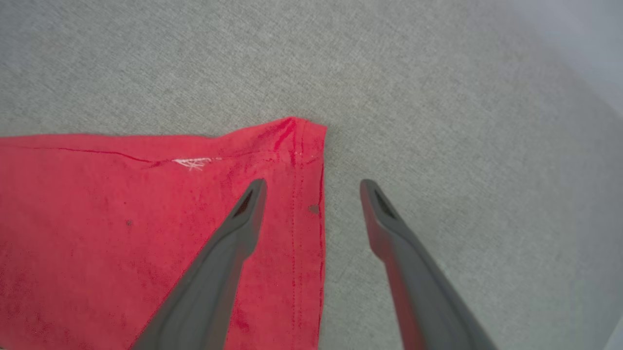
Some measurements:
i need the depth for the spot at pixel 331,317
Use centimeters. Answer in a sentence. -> The depth is 15.9 cm.
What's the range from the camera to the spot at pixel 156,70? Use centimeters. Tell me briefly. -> 13.9 cm.
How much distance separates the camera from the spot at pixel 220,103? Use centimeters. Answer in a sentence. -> I'd estimate 14.4 cm.
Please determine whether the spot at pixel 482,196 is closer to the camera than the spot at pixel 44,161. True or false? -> false
